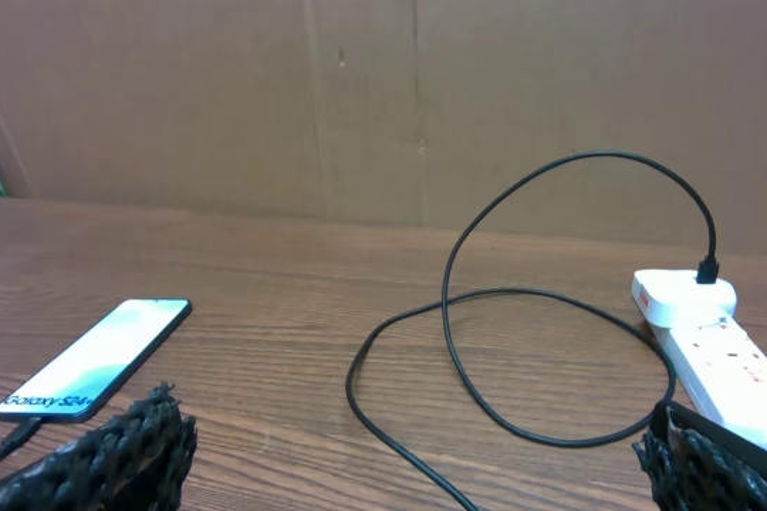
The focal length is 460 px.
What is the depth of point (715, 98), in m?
0.50
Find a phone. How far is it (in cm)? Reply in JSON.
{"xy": [97, 359], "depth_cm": 39.4}
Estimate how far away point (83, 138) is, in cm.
74.6
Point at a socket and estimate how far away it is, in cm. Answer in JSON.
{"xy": [726, 361], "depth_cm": 34.1}
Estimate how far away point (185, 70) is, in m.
0.64
